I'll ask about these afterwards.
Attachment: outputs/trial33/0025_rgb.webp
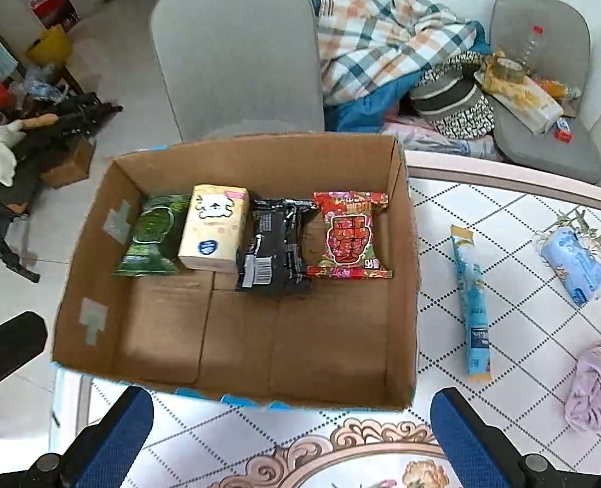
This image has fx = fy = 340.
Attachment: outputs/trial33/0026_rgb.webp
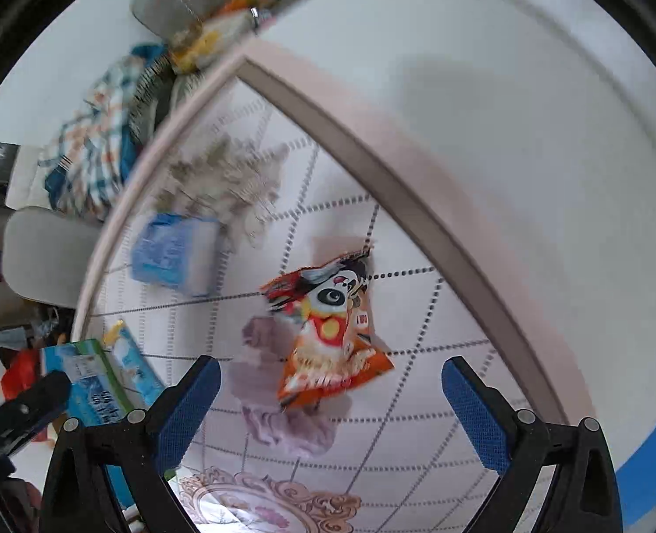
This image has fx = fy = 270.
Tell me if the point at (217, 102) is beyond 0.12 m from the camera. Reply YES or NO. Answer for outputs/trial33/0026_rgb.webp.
YES.

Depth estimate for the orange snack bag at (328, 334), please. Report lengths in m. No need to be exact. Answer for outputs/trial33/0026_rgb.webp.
The camera is separated from the orange snack bag at (328, 334) by 0.16 m.

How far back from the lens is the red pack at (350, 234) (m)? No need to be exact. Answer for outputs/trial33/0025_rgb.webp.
The picture puts the red pack at (350, 234) at a depth of 0.35 m.

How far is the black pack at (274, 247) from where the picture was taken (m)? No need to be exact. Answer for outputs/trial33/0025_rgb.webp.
The range from the camera to the black pack at (274, 247) is 0.36 m.

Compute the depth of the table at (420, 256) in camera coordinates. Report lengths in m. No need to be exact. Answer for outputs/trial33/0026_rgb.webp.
From where the picture was taken, the table at (420, 256) is about 0.18 m away.

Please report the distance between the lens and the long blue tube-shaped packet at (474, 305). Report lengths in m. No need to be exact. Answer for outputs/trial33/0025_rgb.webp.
The long blue tube-shaped packet at (474, 305) lies at roughly 0.32 m from the camera.

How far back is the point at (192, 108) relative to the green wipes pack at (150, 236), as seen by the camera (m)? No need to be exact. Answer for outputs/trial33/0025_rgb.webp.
The range offset of the point at (192, 108) beyond the green wipes pack at (150, 236) is 0.44 m.

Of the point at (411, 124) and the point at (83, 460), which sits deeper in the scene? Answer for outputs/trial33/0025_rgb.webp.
Of the pair the point at (411, 124) and the point at (83, 460), the one farther out is the point at (411, 124).

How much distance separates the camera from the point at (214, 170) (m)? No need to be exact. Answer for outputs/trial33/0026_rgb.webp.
The picture puts the point at (214, 170) at a depth of 0.22 m.

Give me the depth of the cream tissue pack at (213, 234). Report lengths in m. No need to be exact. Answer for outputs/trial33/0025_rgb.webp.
Seen from the camera, the cream tissue pack at (213, 234) lies at a depth of 0.35 m.

